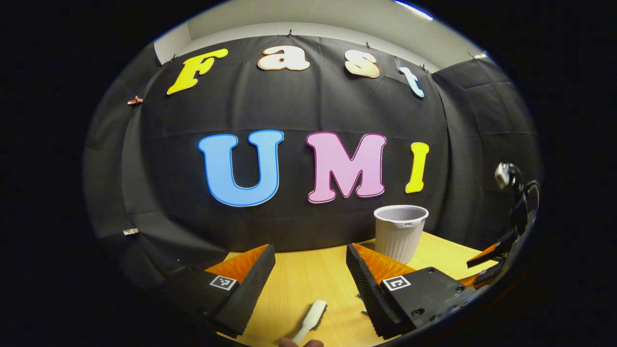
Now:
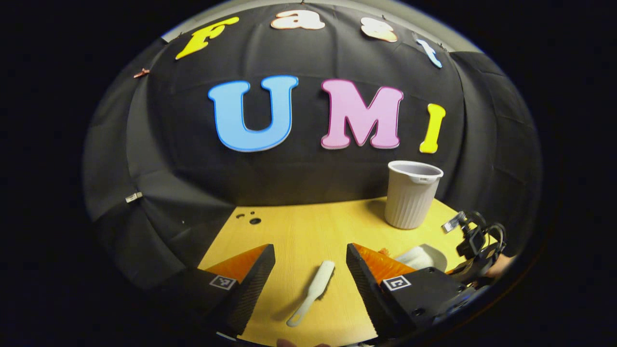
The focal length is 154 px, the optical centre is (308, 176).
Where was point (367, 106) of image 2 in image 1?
[351, 157]
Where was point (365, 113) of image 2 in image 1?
[349, 164]
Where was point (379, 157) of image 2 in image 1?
[365, 205]
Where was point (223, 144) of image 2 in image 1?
[214, 198]
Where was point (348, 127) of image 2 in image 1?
[333, 181]
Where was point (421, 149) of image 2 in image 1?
[407, 190]
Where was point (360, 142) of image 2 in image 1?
[346, 194]
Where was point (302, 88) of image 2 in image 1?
[288, 142]
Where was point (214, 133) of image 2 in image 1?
[205, 186]
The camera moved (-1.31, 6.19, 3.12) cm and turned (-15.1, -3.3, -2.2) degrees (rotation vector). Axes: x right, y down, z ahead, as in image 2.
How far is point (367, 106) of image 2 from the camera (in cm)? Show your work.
Match in image 1: (351, 157)
Lens distortion: too large to triangulate
Estimated depth ≈ 40.5 cm
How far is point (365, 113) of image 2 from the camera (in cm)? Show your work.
Match in image 1: (349, 164)
Lens distortion: too large to triangulate
Estimated depth ≈ 41.6 cm
